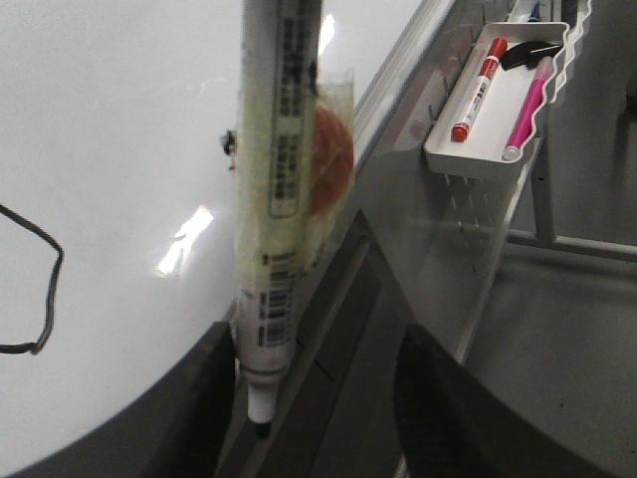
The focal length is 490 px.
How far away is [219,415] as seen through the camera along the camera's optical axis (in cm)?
9.4

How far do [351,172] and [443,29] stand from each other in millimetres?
253

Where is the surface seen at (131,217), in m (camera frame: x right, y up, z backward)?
(-0.081, 0.001, -0.213)

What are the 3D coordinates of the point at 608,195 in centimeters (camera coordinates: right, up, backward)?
(64.3, 5.2, -110.0)

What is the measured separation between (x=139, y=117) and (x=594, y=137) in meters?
1.250

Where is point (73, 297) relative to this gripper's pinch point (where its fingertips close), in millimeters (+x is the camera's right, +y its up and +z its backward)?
(-97, 2, -80)

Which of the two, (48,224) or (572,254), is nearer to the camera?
(48,224)

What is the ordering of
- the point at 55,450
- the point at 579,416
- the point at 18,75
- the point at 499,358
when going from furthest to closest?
the point at 499,358
the point at 579,416
the point at 18,75
the point at 55,450

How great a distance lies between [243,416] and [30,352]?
0.293ft

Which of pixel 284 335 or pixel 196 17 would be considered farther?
pixel 196 17

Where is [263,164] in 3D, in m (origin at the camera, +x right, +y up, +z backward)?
(-0.010, 0.010, -0.092)

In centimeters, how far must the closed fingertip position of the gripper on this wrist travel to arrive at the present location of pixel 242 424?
12.6

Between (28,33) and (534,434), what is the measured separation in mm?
238

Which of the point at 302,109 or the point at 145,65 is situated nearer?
the point at 302,109

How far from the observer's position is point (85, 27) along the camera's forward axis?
225mm

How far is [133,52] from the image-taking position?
0.762ft

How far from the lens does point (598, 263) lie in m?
1.015

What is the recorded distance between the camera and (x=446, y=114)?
0.471 m

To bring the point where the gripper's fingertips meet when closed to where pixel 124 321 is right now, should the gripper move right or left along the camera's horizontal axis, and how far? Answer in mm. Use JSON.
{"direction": "left", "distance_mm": 79}

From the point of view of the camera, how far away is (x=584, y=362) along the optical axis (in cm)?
91.6

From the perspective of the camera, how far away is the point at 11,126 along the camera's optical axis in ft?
0.660

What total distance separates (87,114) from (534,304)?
99.0cm

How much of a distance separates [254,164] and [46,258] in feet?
0.467

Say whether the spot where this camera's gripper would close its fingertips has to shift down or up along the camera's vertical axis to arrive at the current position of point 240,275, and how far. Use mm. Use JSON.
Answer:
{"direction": "up", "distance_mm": 21}

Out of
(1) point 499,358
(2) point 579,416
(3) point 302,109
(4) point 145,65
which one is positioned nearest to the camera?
(3) point 302,109

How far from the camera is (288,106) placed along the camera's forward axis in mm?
88

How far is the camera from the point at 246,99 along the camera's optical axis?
88 mm
